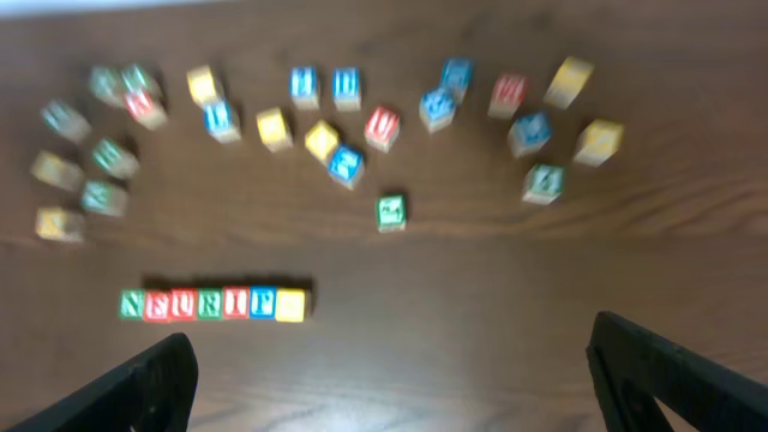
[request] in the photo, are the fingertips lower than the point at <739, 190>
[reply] Yes.
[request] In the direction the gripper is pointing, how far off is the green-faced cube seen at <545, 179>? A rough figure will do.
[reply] 32 centimetres.
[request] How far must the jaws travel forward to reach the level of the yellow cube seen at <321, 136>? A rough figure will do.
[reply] 37 centimetres.
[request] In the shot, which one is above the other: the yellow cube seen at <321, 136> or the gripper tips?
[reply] The yellow cube seen at <321, 136>.
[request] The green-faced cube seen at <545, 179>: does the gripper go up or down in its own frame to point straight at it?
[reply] Down.
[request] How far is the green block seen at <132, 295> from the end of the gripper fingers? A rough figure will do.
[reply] 44 centimetres.
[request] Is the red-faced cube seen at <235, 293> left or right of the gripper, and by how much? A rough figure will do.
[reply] 16 centimetres left.
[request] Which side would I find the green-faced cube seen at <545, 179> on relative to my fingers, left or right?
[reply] Right.
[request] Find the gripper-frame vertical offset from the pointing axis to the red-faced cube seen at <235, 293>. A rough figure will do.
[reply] 18 centimetres down.
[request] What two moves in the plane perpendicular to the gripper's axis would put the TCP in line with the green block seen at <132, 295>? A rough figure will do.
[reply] 28 centimetres left, 19 centimetres down.
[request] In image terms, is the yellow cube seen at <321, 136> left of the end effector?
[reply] Yes.
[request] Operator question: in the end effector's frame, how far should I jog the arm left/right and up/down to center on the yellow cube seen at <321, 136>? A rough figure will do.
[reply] 7 centimetres left, 3 centimetres down.
